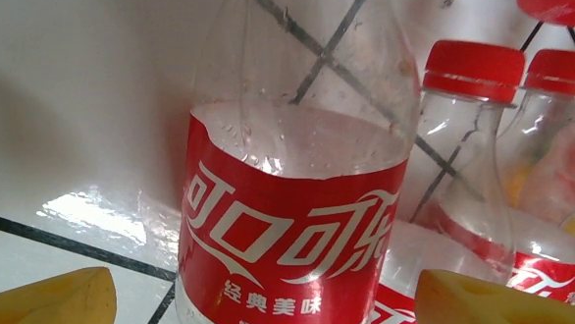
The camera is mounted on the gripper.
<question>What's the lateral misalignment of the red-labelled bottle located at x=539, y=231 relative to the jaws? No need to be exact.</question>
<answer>11 cm right.</answer>
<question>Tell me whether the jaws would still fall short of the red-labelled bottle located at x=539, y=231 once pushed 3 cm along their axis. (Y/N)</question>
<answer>Y.</answer>
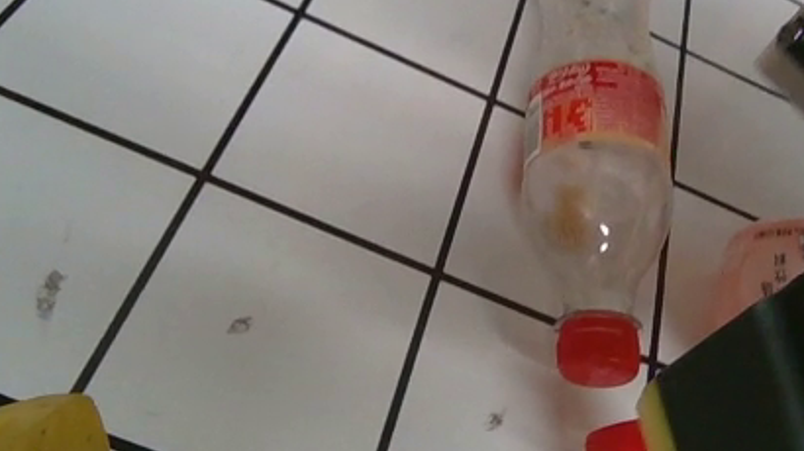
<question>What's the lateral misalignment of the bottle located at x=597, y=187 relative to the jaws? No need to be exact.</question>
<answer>5 cm right.</answer>
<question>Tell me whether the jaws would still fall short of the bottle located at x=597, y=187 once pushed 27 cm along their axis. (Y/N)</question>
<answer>N.</answer>
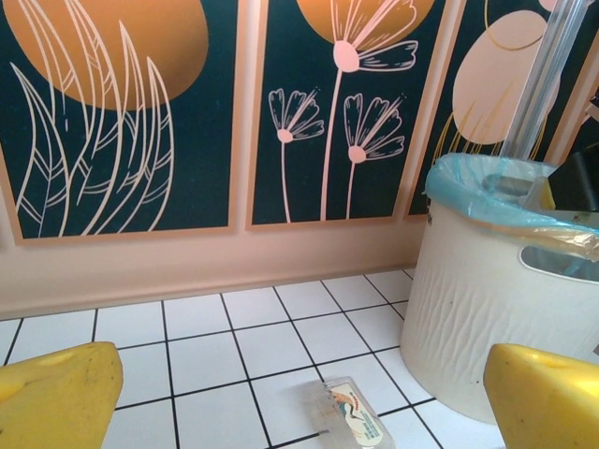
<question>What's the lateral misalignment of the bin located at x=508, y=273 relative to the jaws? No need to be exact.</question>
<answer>22 cm right.</answer>
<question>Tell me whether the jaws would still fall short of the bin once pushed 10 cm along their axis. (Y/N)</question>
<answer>Y.</answer>
